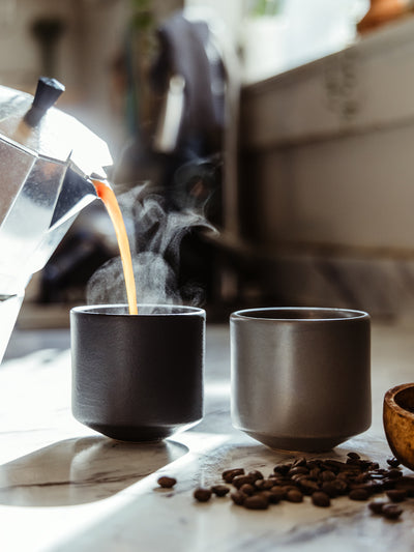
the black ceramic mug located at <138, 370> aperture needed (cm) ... 8
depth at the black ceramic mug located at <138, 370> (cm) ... 66
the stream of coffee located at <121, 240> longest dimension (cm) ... 8
